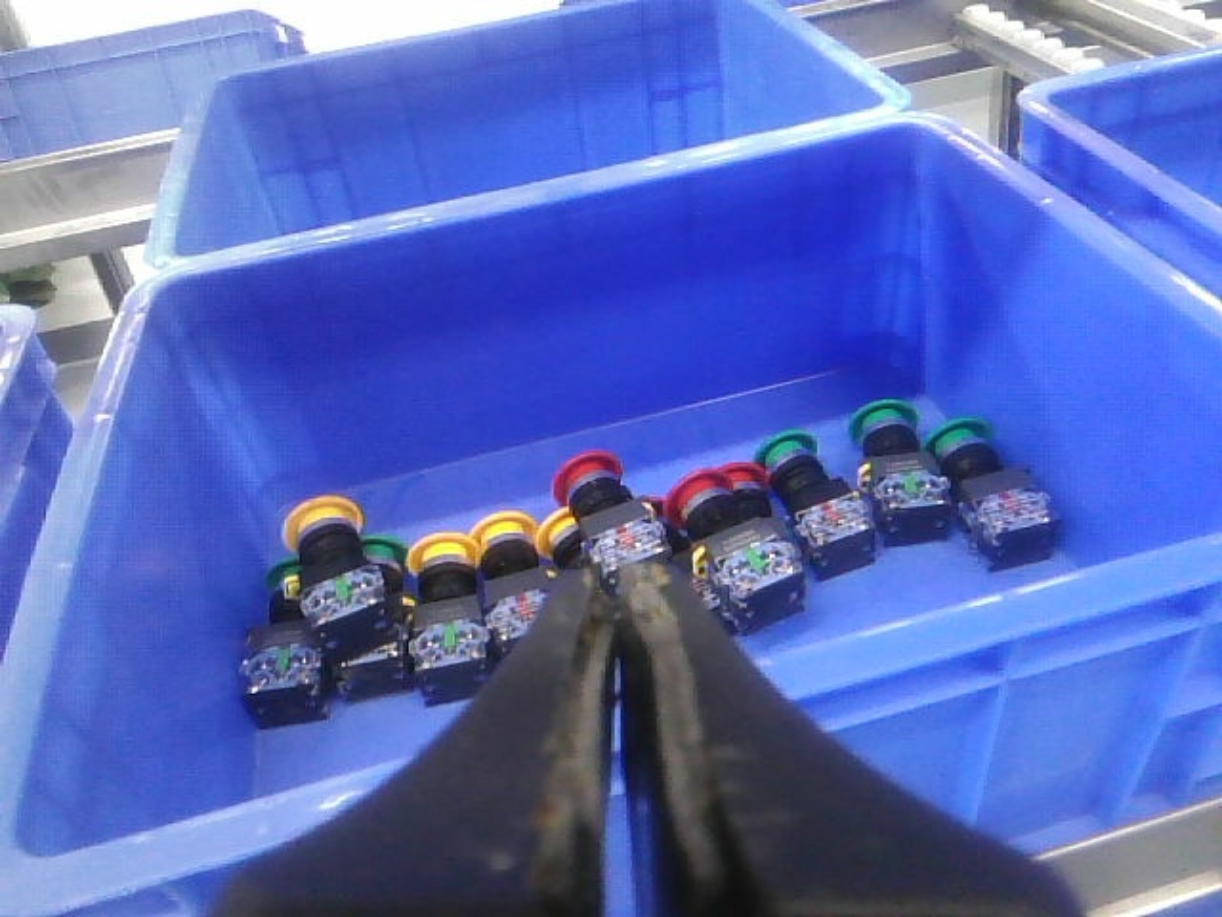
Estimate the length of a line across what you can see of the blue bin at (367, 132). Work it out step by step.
Real span ~ 42.8 cm
Edge pixels: (168, 170), (844, 49)
Apparent span = sqrt((844 - 168)**2 + (170 - 49)**2) = 687 px
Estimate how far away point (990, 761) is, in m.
0.299
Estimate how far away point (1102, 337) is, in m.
0.397
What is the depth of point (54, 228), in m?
1.037
